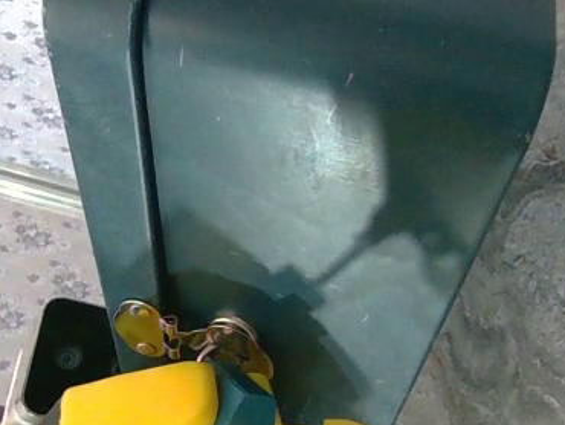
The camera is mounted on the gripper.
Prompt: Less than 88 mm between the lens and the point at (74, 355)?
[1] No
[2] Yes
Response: [1]

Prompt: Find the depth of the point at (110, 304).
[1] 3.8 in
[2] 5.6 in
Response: [2]

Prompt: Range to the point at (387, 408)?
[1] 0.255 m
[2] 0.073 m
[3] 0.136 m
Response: [3]

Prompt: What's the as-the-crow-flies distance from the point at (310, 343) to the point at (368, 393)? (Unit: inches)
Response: 0.7 in

